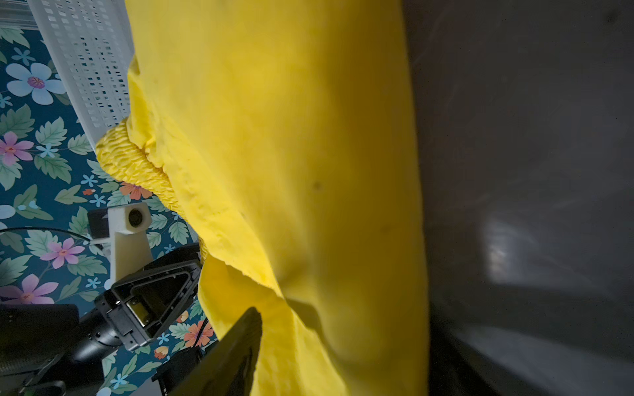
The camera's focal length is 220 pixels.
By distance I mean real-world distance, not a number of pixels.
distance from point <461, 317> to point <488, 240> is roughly 0.03 metres
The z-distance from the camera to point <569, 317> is 0.06 metres.
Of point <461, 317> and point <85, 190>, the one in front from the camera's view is point <461, 317>.
